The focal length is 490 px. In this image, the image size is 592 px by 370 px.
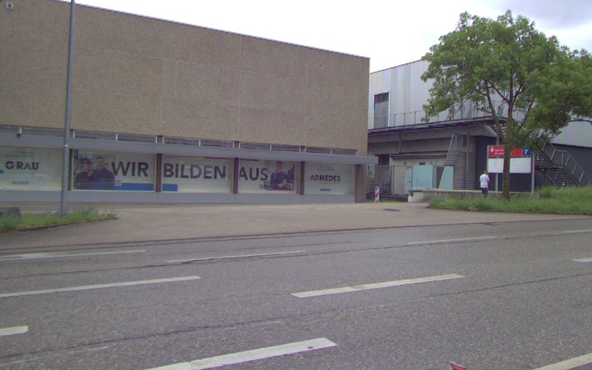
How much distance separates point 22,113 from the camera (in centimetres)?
2464

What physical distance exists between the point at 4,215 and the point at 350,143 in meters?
26.1

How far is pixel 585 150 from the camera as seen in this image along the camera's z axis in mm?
45693

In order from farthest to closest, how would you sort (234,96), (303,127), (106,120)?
1. (303,127)
2. (234,96)
3. (106,120)

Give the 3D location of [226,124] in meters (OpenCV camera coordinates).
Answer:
(-4.35, -3.60, 30.46)

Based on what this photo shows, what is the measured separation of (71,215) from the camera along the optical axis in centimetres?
1349

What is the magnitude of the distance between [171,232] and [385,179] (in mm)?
36062

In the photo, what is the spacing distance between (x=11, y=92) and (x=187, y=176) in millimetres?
10485

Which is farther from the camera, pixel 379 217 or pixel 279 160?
pixel 279 160

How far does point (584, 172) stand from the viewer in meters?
40.6

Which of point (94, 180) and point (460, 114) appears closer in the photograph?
point (94, 180)

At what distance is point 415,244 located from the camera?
1070cm

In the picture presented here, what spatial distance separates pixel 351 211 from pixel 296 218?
3458 millimetres

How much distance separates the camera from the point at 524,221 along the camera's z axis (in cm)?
1638

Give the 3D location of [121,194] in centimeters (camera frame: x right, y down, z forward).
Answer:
(-986, 50, 2739)

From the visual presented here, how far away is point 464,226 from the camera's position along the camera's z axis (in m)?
14.8

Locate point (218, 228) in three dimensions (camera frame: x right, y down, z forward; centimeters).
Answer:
(-212, 112, 1327)

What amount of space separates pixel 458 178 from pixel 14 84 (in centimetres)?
3033

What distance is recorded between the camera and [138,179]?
28581 millimetres

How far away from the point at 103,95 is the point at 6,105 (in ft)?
15.7

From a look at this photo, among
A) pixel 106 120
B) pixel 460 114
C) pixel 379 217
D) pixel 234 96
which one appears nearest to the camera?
pixel 379 217

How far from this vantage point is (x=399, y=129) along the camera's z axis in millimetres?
44586

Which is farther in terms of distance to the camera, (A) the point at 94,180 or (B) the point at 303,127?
(B) the point at 303,127
